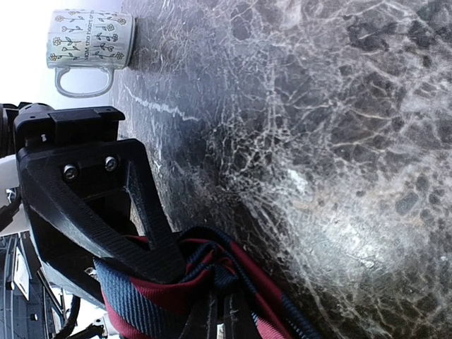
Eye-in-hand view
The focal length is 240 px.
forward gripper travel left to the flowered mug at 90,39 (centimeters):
22.9
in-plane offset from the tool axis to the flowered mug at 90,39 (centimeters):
left by 16.5, then up by 13.1
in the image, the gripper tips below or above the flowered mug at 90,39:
below
